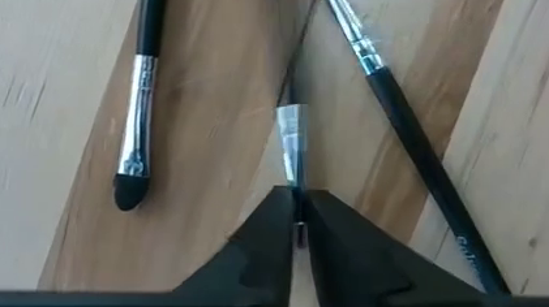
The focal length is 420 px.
[request] Determine if the thin dark handle at column 384, row 82 is positioned left of the end effector. Reply YES or NO.
[reply] NO
[request] For alignment with the thin dark handle at column 384, row 82, how much vertical motion in the tool frame does the gripper need? (in m)
[reply] up by 0.035 metres
